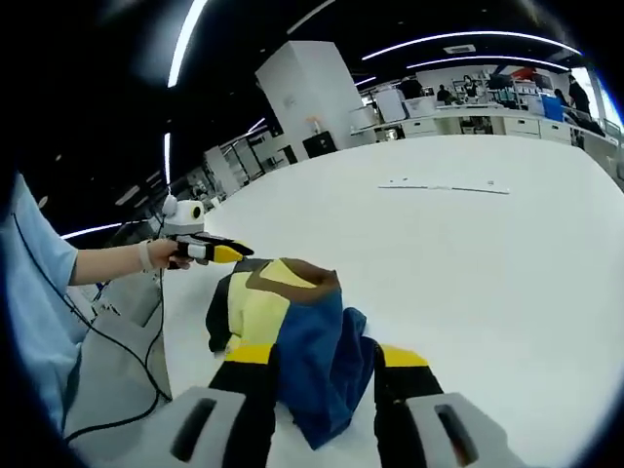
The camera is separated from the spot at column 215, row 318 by 24.8 centimetres.
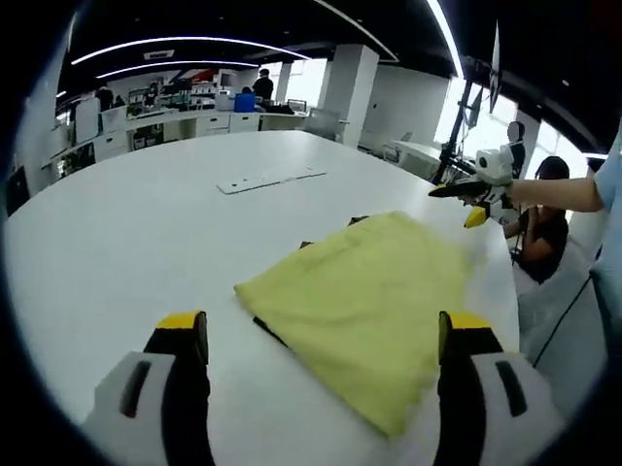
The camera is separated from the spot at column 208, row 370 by 12.1 centimetres.
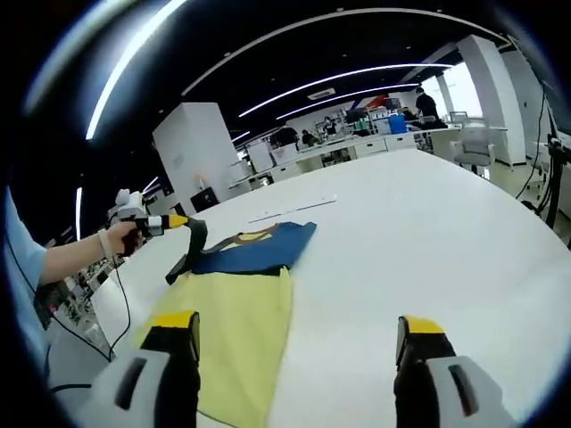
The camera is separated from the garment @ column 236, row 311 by 24.4 centimetres.
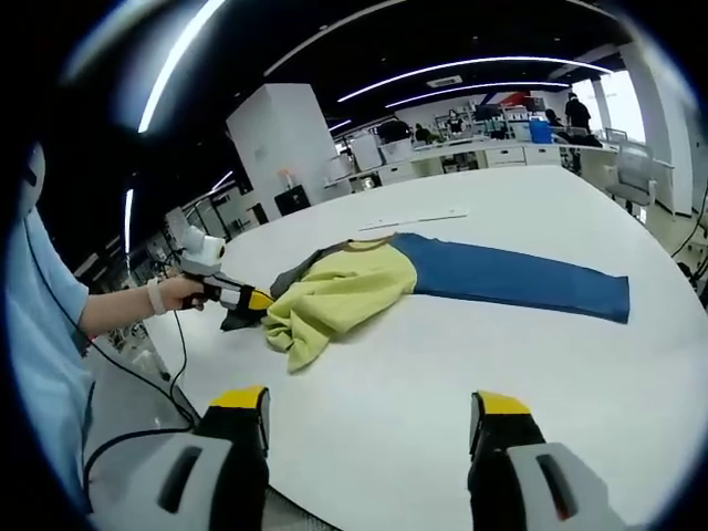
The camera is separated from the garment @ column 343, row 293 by 32.2 centimetres.
